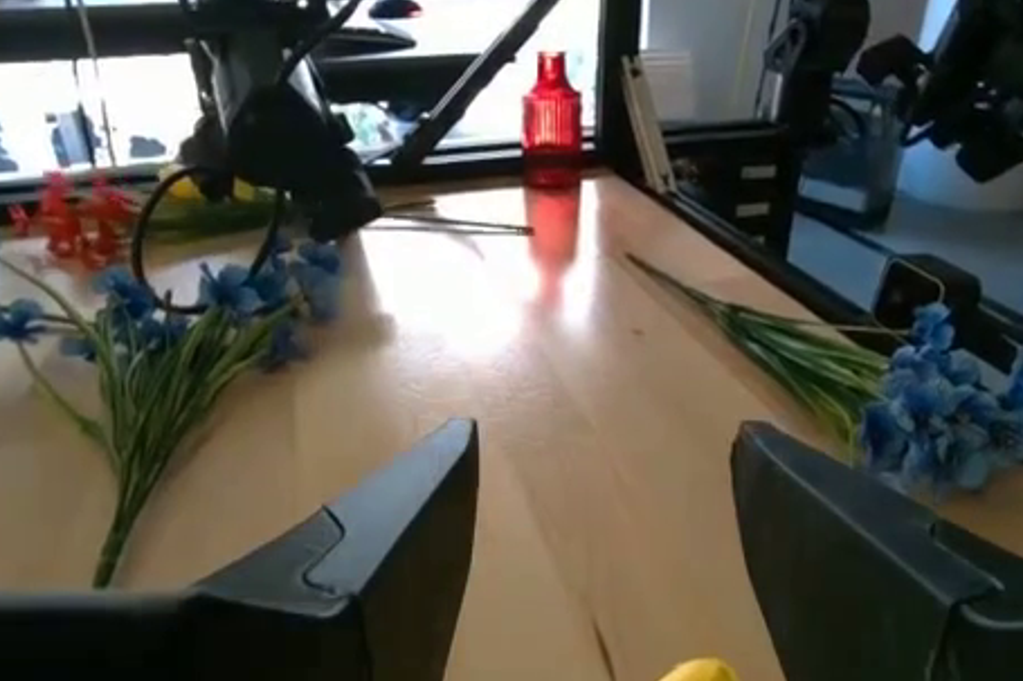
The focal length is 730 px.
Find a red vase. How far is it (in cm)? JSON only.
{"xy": [554, 102], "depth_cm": 70.8}
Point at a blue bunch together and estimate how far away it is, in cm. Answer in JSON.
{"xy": [949, 430], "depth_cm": 32.0}
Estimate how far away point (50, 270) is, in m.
0.54
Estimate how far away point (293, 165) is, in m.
0.46
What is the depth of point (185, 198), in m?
0.63
